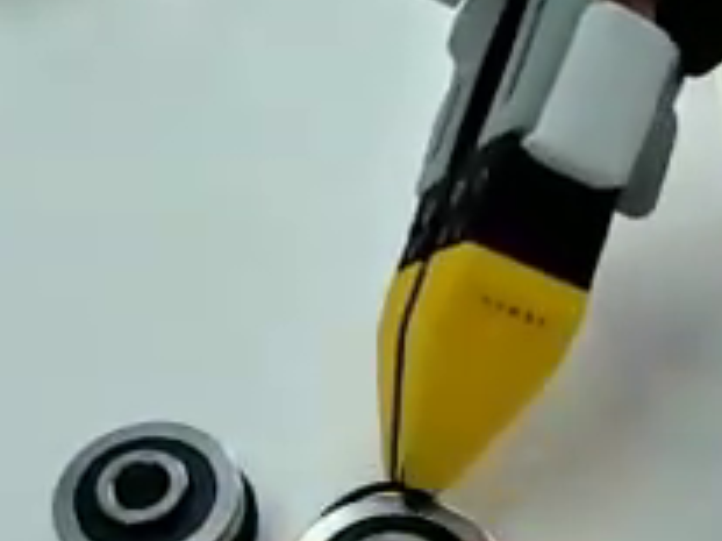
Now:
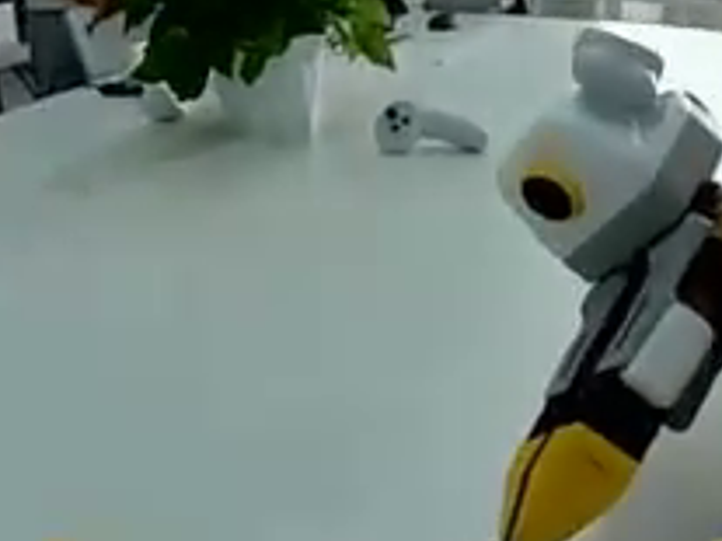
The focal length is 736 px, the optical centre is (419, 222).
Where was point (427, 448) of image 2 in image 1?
[221, 229]
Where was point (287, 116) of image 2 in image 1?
out of view
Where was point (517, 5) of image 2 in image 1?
out of view
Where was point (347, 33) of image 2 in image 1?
out of view
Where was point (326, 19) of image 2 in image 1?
out of view
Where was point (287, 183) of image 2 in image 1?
out of view
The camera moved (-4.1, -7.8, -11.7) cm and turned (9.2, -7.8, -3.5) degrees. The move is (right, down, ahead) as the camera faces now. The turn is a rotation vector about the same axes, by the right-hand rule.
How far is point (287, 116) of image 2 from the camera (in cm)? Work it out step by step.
In image 1: out of view, so can't triangulate
Depth by eye ~ 91.7 cm
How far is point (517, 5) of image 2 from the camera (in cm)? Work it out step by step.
In image 1: out of view, so can't triangulate
Depth by eye ~ 217.3 cm
